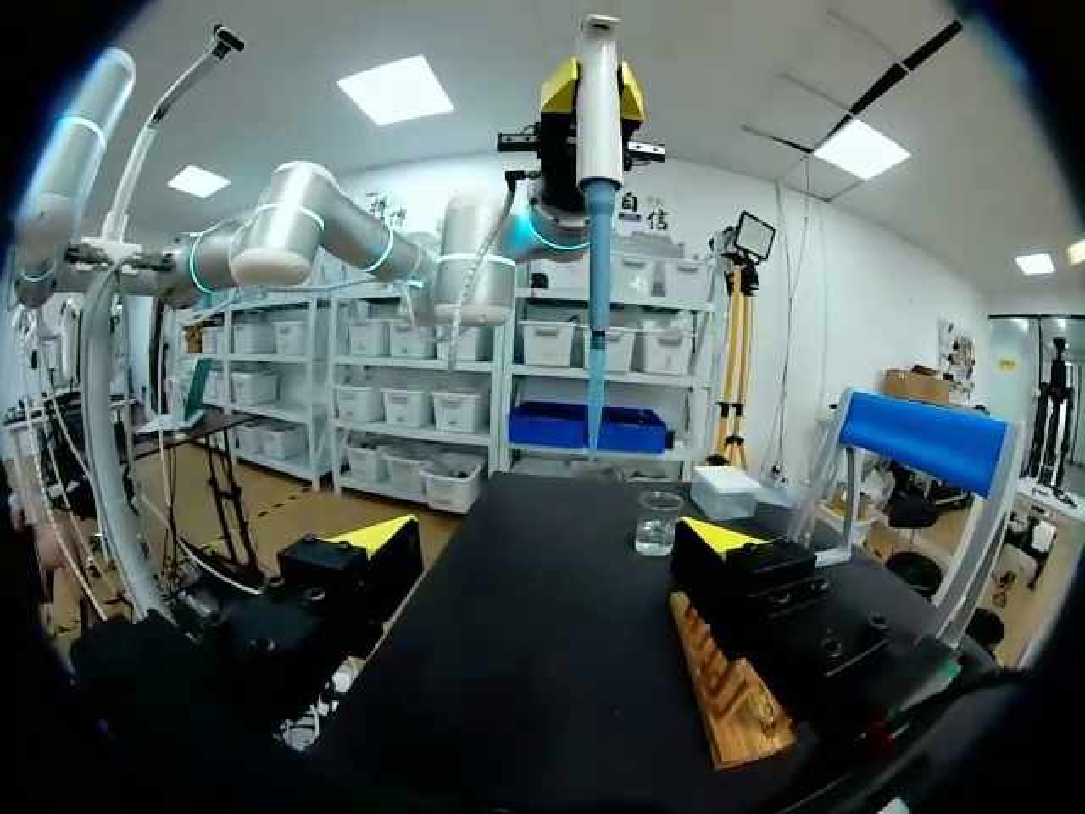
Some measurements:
Set the gripper width for the white box at <548, 340>: how wide is it (metres)? 0.25m.
